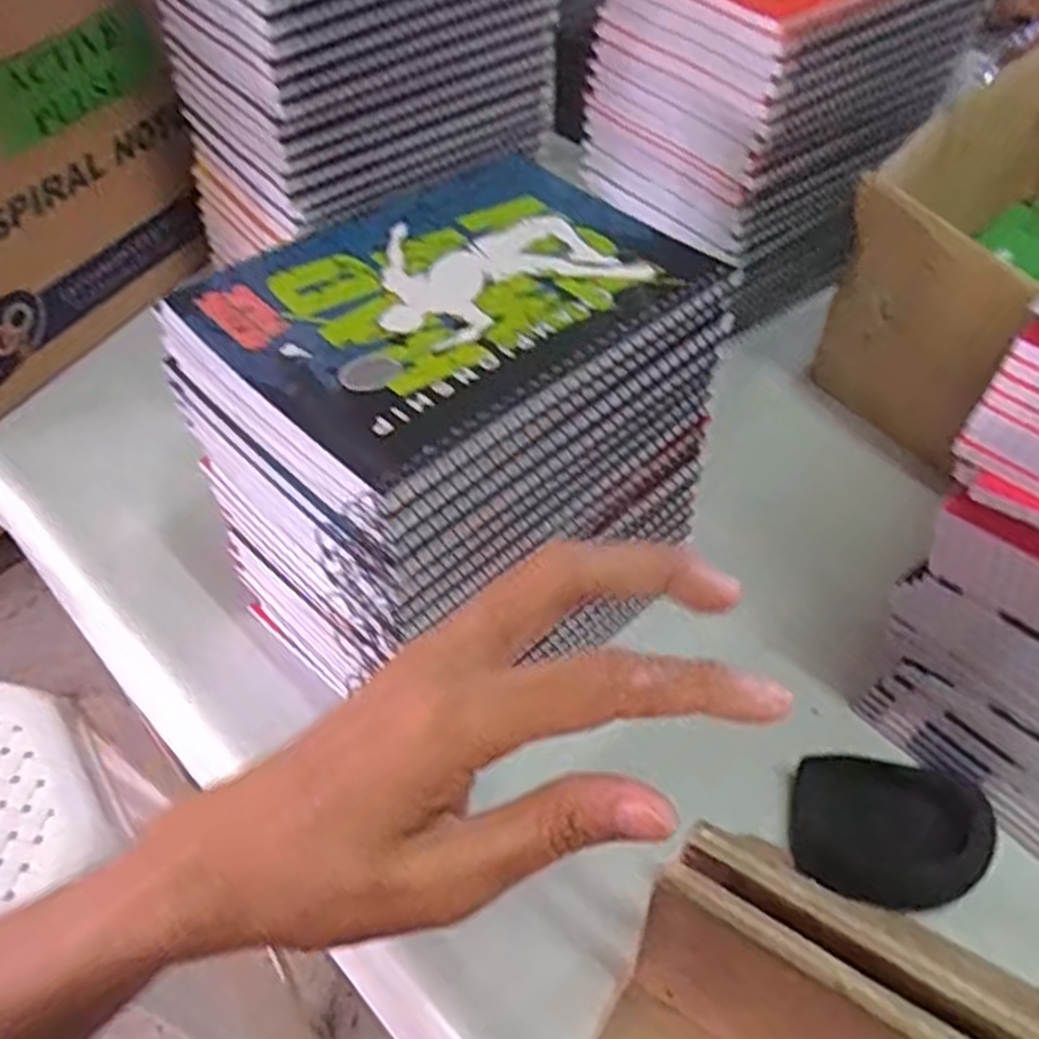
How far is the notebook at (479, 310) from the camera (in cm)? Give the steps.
Endpoints: (268, 451), (726, 267)
Real span ≈ 21.0 cm
Span in pixels = √((726 − 268)² + (451 − 267)²) = 494 px
Focal length ≈ 920 px
Distance = focal length × real span ÷ span in pixels = 920 × 21.0 ÷ 494 = 39.1 cm
